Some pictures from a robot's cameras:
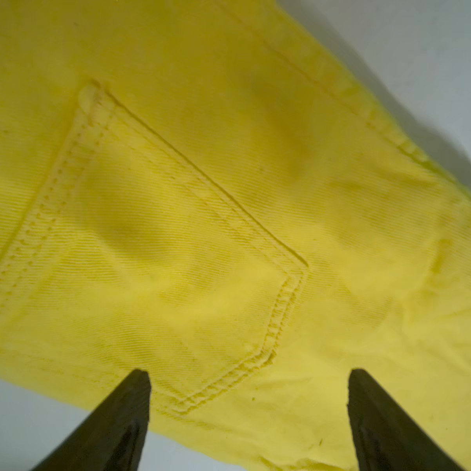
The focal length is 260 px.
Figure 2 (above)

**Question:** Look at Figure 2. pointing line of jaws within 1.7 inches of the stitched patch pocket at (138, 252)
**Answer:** no

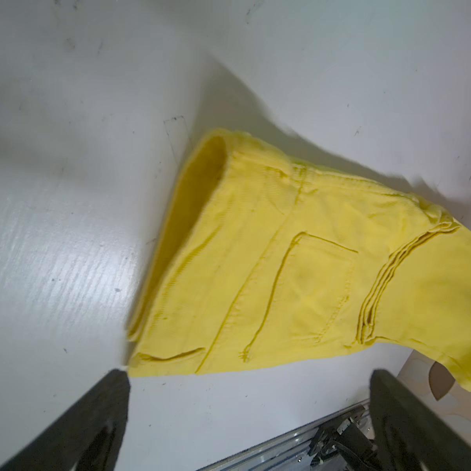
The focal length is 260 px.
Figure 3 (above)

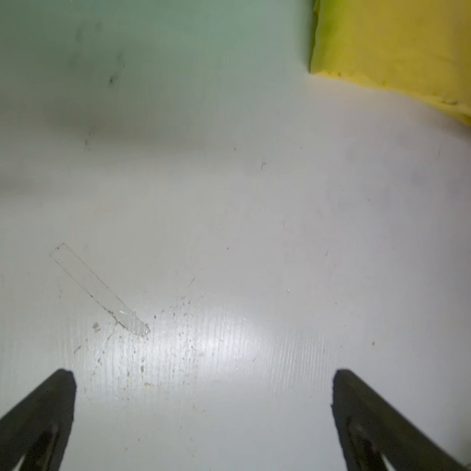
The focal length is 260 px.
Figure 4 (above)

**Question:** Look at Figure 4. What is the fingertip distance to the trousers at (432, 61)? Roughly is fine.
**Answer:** 13 inches

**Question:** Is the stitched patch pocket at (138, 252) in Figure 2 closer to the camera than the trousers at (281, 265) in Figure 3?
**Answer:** yes

